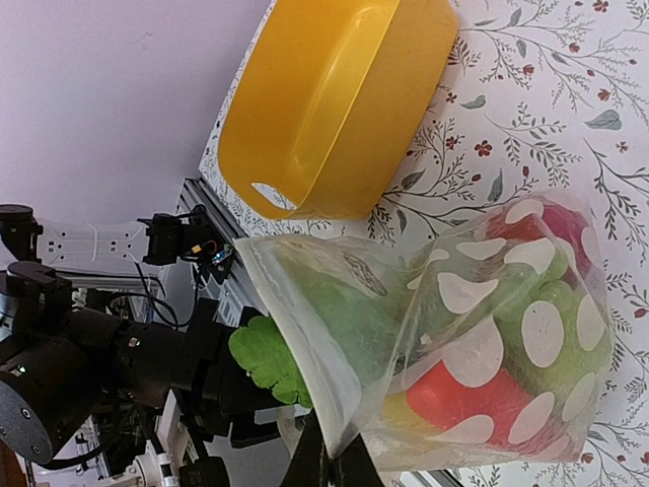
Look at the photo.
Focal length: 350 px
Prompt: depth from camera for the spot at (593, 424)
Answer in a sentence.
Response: Measured from the camera, the spot at (593, 424) is 200 mm away.

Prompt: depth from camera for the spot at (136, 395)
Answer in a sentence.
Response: Measured from the camera, the spot at (136, 395) is 188 mm away.

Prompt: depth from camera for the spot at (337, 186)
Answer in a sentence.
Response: Measured from the camera, the spot at (337, 186) is 305 mm away.

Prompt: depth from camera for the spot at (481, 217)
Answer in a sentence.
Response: Measured from the camera, the spot at (481, 217) is 291 mm away.

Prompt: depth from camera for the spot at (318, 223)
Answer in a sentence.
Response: Measured from the camera, the spot at (318, 223) is 444 mm away.

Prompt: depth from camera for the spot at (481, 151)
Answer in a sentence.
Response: Measured from the camera, the spot at (481, 151) is 299 mm away.

